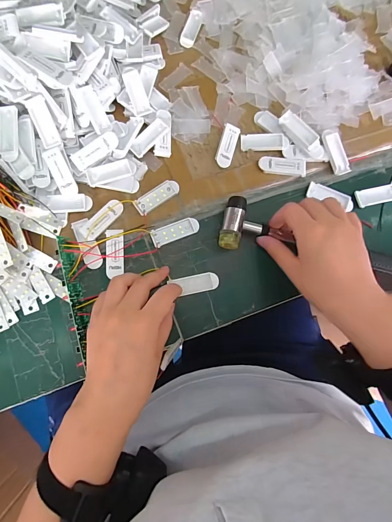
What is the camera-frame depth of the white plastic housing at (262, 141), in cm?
36.7
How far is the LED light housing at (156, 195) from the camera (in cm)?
34.6
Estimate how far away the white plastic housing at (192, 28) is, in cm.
39.7
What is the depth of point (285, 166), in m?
0.355
